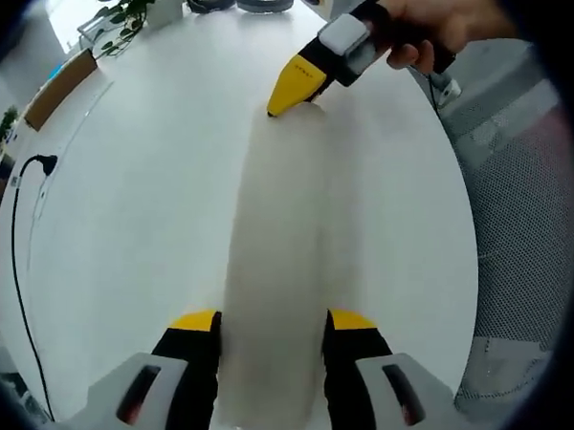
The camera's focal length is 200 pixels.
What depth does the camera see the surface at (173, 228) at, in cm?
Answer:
about 13.3 cm
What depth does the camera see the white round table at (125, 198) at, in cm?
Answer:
about 13.9 cm
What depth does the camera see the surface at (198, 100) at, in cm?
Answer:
about 18.3 cm
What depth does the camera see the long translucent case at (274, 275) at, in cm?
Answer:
about 9.9 cm
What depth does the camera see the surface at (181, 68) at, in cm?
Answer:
about 21.4 cm
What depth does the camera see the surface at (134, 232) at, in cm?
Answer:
about 13.0 cm
